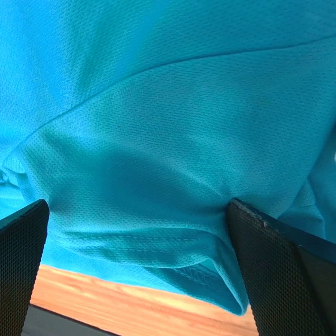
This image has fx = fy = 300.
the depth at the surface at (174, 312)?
22.4 cm
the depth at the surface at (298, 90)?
11.7 cm
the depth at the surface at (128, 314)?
25.0 cm
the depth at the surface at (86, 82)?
13.5 cm
